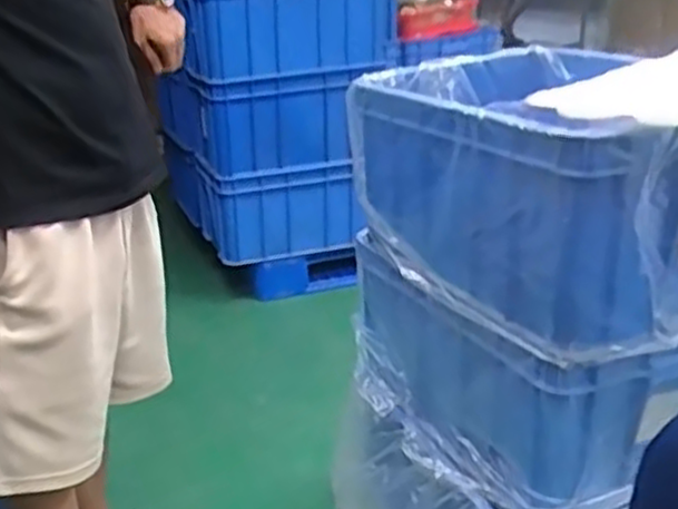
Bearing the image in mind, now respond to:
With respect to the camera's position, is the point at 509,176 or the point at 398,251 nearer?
the point at 509,176

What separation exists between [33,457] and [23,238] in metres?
0.324

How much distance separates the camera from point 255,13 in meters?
2.763

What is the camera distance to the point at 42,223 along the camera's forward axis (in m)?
1.027

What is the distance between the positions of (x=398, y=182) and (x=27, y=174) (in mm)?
673

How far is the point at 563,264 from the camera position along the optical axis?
3.744 feet

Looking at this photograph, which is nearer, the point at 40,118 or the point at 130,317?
the point at 40,118

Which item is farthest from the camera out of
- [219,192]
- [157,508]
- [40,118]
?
[219,192]

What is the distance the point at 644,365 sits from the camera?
3.992 ft

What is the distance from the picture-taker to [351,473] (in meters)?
1.688

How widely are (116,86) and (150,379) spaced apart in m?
0.512

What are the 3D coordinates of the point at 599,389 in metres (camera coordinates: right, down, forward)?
(0.362, 0.192, 1.197)

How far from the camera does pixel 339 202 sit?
291.6cm

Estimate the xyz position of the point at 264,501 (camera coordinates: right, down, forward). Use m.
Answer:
(-0.174, 0.580, 1.854)

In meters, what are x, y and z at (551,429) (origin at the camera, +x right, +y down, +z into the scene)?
(0.309, 0.259, 1.236)

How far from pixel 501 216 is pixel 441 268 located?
22.3 cm

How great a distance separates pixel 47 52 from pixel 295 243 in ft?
6.506

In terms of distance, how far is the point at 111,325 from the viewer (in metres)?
1.133

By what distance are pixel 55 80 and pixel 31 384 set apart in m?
0.413

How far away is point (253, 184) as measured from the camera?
2.836m

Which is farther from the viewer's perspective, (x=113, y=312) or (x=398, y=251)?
(x=398, y=251)

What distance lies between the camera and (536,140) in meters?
1.106

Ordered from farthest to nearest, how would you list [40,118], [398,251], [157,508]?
[157,508]
[398,251]
[40,118]
